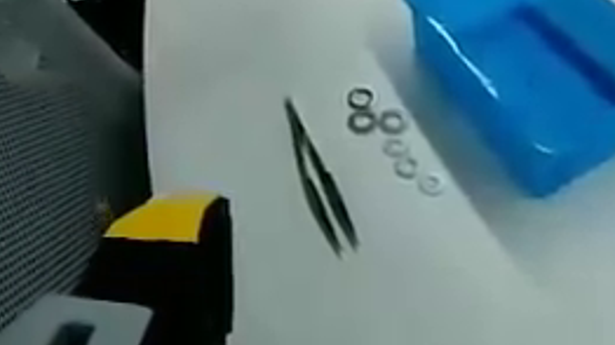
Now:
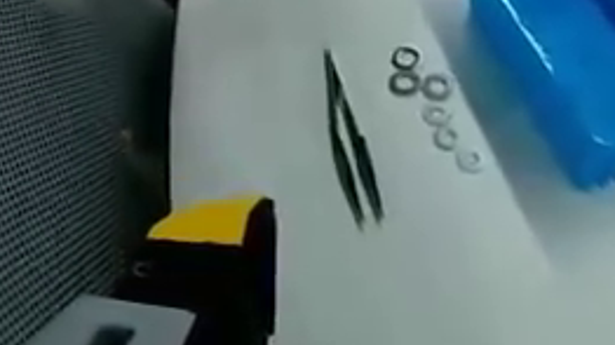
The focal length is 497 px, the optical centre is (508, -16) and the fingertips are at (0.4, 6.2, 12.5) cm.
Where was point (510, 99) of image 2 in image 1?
[460, 124]
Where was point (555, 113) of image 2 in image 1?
[502, 131]
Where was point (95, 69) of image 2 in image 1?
[71, 143]
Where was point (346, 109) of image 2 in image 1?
[311, 150]
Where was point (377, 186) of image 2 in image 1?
[349, 217]
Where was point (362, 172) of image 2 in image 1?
[334, 206]
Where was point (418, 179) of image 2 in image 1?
[385, 206]
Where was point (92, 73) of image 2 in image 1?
[69, 148]
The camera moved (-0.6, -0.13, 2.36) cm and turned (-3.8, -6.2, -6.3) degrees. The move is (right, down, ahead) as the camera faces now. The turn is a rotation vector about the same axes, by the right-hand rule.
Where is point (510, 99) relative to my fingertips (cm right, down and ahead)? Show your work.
Match in image 1: (460, 124)
Lens distortion: too large to triangulate
Estimated depth: about 28.6 cm
Right of the camera: about 0.1 cm
Down from the camera: about 6.8 cm
From the fingertips = (right, down, depth) - fingertips = (0.1, 6.8, 28.6) - (0.4, 6.2, 12.5) = (-0.3, 0.6, 16.1) cm
Would the fingertips close on that exact spot? no
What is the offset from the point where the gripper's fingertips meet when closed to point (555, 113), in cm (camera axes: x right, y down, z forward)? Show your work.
Match in image 1: (502, 131)
Lens distortion: too large to triangulate
Estimated depth: about 24.4 cm
Right of the camera: about 2.3 cm
Down from the camera: about 6.5 cm
From the fingertips = (right, down, depth) - fingertips = (2.3, 6.5, 24.4) - (0.4, 6.2, 12.5) = (1.9, 0.3, 11.9) cm
Would the fingertips close on that exact spot? no
